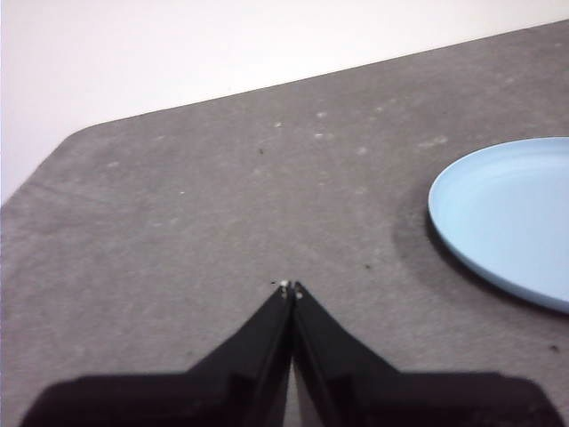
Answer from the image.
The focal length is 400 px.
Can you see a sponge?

No.

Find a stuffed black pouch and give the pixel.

No stuffed black pouch in view, so I can't say.

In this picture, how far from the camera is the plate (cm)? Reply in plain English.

Looks like 32.1cm.

